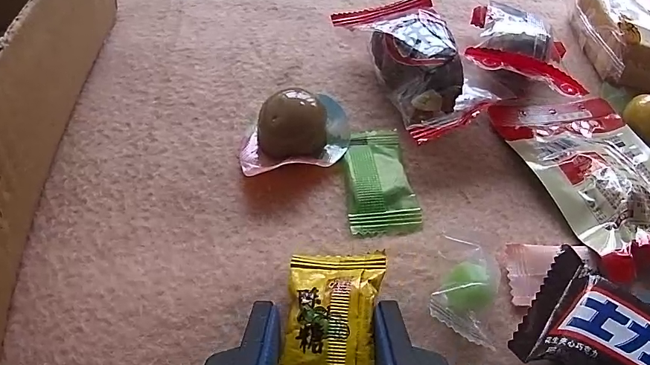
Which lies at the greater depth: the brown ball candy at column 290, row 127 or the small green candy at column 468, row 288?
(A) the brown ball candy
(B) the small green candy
A
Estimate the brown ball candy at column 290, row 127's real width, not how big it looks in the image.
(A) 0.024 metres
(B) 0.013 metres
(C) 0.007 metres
A
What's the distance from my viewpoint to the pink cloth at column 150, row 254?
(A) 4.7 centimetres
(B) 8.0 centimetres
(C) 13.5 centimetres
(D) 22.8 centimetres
C
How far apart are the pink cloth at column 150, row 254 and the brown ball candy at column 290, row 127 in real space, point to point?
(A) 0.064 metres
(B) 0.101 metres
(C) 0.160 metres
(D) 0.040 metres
A
